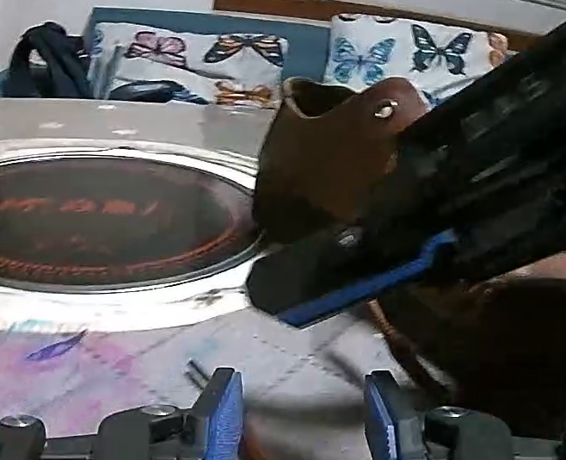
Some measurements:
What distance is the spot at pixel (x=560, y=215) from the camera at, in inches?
Roughly 6.2 in from the viewpoint.

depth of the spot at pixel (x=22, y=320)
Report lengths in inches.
The spot at pixel (x=22, y=320) sits about 9.9 in away.

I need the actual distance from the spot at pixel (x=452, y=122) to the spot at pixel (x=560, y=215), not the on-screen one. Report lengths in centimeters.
Best guess: 4.3 cm.

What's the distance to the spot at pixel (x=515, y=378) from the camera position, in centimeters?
Roughly 23.4 cm from the viewpoint.

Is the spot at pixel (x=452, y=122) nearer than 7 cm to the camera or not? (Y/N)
N.

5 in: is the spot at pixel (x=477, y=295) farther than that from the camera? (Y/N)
Y.

